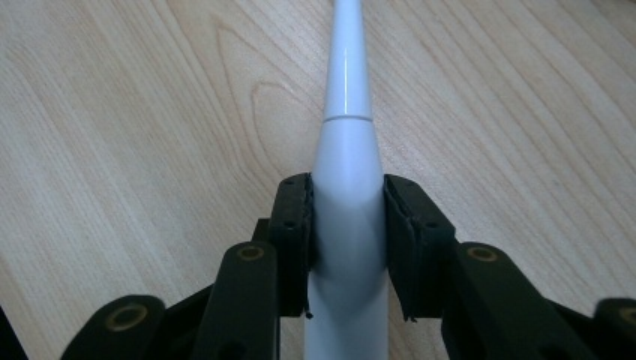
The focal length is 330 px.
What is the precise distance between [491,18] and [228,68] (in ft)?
0.31

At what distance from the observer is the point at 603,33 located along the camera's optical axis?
0.11 metres

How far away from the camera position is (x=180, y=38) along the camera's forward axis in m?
0.12

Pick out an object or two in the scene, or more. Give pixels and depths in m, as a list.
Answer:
- white toothbrush [347, 150]: 0.089 m
- table [134, 113]: 0.123 m

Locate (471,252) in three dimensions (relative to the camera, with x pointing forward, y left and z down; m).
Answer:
(0.070, -0.033, 0.015)

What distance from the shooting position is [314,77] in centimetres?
11.7

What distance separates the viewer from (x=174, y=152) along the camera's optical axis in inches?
4.73

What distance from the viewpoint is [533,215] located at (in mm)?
107

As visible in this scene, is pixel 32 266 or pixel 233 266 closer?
pixel 233 266

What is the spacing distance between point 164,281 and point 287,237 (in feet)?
0.23

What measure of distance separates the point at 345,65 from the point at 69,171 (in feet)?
0.37

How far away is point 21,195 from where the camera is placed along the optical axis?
0.409 ft

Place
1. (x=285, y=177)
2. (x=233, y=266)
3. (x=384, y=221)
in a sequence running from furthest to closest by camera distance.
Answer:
1. (x=285, y=177)
2. (x=384, y=221)
3. (x=233, y=266)

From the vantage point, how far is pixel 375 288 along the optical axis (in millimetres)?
87

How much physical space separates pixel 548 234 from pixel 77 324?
16.8cm

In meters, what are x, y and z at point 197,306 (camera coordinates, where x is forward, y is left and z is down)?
(0.068, 0.025, 0.026)

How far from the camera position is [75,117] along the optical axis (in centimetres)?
12.5
